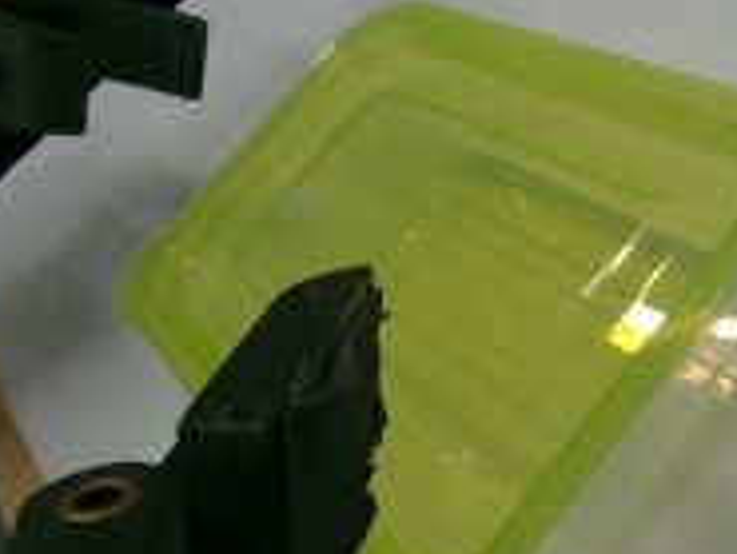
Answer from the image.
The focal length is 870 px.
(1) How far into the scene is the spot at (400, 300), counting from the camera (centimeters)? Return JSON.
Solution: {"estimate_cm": 25}
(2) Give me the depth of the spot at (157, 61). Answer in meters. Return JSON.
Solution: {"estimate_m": 0.27}
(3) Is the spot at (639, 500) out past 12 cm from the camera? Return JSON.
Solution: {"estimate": true}
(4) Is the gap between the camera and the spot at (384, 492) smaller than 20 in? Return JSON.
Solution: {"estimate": true}
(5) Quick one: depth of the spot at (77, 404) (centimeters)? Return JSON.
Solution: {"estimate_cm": 32}
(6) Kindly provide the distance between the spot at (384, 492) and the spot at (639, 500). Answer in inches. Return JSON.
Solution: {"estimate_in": 3}
